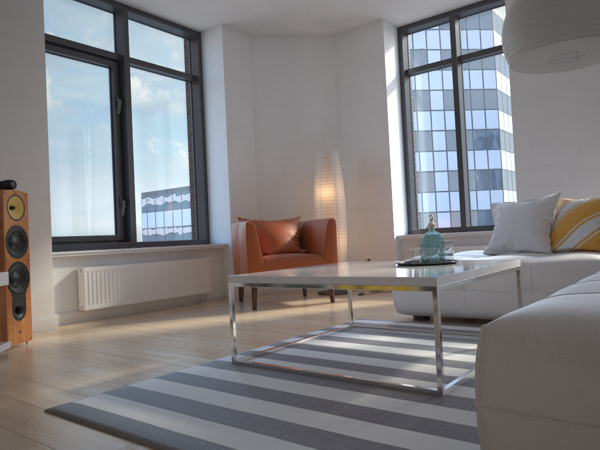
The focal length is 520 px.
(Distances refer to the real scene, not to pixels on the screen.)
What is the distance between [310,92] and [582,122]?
2.88 meters

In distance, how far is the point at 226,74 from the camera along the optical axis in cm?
569

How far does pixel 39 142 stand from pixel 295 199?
9.25 ft

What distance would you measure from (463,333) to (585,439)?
2.00 meters

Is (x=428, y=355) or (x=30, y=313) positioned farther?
(x=30, y=313)

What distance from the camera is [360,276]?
2.10m

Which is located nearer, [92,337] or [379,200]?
[92,337]

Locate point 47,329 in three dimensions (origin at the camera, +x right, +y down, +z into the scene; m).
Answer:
(-1.94, 0.80, 3.99)

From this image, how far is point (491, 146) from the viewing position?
18.0 ft

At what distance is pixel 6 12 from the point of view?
153 inches

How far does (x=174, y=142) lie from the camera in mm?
5664

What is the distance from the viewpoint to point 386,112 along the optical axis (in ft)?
18.8

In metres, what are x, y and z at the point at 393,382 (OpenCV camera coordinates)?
(0.38, 0.64, 2.11)

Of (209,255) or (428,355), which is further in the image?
(209,255)

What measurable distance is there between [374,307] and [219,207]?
2201 millimetres

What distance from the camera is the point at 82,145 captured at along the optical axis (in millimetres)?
4818

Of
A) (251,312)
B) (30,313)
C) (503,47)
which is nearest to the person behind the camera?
(503,47)

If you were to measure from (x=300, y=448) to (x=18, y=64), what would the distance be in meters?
3.75

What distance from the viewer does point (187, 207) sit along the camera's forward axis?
5746 millimetres

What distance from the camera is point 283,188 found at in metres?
6.01

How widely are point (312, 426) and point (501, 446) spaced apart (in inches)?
27.7

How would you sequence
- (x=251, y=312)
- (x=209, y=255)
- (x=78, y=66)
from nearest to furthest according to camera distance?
(x=251, y=312), (x=78, y=66), (x=209, y=255)

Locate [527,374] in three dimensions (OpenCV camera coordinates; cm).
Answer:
(46, 30, 105)
